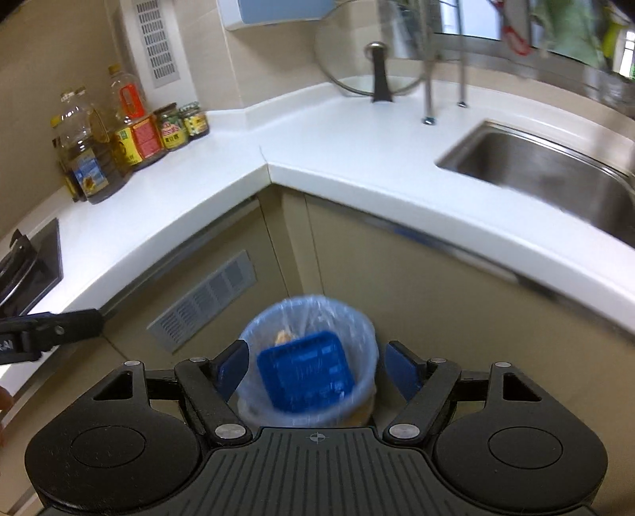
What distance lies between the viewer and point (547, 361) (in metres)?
0.302

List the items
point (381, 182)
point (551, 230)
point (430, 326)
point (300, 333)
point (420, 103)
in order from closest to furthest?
point (551, 230) → point (381, 182) → point (430, 326) → point (300, 333) → point (420, 103)

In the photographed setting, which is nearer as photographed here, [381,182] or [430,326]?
[381,182]

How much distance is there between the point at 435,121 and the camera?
52.9 centimetres

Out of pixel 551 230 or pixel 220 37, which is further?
pixel 220 37

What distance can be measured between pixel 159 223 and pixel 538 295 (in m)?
0.512

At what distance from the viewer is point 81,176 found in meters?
0.479

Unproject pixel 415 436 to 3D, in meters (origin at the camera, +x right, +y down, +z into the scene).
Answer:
(0.021, 0.034, 0.055)

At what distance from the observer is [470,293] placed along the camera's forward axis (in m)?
0.353

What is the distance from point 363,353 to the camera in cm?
48.5

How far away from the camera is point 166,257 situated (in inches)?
15.98

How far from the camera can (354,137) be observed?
19.70 inches

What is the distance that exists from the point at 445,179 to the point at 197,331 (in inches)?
19.15

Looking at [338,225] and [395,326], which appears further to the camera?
[395,326]

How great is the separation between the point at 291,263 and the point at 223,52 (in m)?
0.527

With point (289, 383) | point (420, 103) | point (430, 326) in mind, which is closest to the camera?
point (430, 326)

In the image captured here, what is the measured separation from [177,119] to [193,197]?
15.34 inches

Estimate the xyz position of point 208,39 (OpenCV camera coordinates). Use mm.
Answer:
(-257, -561, 507)

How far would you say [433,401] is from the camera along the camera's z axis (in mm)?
68

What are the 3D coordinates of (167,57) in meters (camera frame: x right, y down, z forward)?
(-0.408, -0.594, 0.571)

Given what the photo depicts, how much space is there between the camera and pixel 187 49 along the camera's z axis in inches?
22.88

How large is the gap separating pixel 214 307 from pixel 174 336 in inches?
3.71

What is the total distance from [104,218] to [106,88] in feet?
1.282
